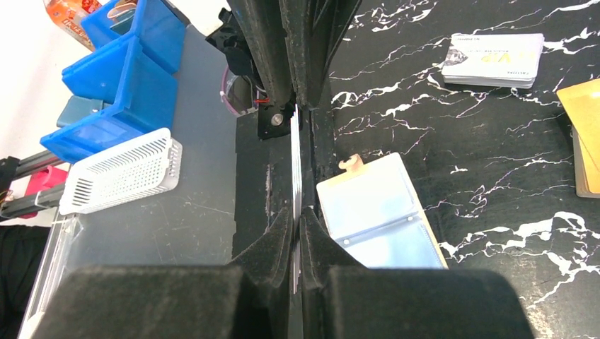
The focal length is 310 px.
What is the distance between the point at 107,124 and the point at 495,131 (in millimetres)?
544

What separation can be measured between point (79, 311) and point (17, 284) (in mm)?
939

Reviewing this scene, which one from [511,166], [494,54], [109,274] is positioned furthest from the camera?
[494,54]

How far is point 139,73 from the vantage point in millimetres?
514

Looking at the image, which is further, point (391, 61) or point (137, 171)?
point (137, 171)

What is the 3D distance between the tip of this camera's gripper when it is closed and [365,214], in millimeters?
202

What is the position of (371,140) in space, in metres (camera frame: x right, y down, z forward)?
(0.086, -0.039, 0.374)

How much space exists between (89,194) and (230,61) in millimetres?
430

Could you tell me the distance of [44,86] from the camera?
1.728 m

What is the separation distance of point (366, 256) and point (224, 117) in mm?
324

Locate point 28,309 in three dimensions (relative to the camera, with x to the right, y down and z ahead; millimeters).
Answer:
(-509, 257, 570)

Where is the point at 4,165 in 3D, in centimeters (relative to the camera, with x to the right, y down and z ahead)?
(-71.6, -1.7, 73.5)

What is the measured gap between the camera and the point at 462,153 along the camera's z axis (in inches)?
12.67

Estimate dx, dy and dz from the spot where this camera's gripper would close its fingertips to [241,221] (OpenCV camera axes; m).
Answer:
(-0.078, 0.047, 0.267)

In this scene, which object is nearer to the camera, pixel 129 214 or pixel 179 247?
pixel 179 247

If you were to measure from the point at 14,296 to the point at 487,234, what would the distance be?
94.0cm

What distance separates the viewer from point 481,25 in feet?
1.193

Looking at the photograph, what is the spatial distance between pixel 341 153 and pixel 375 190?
0.234 feet

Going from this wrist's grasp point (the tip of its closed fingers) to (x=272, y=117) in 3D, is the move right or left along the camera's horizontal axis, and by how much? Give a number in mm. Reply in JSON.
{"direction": "left", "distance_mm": 40}

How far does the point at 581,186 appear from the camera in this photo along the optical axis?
260 mm

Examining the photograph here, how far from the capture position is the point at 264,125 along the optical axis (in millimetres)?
454

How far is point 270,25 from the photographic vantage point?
0.439ft

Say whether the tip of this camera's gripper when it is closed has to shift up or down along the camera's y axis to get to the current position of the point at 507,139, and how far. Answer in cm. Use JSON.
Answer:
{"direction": "up", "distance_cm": 5.3}

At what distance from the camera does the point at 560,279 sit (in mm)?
252

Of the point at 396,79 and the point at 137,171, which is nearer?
the point at 396,79

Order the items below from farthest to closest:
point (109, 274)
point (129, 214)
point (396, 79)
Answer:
point (129, 214) > point (396, 79) > point (109, 274)

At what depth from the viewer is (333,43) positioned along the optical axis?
154 mm
